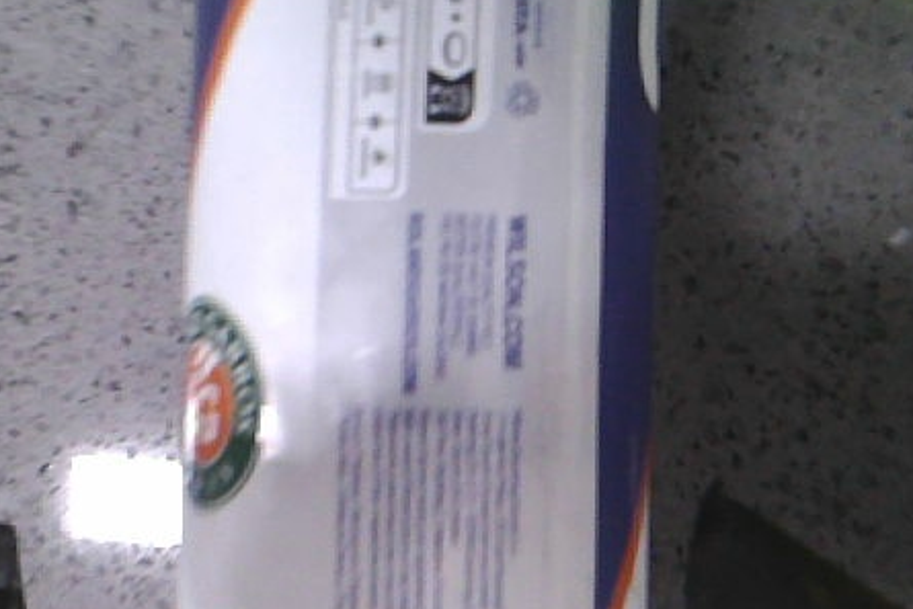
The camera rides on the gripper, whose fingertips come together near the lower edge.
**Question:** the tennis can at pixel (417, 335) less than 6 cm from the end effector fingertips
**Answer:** yes

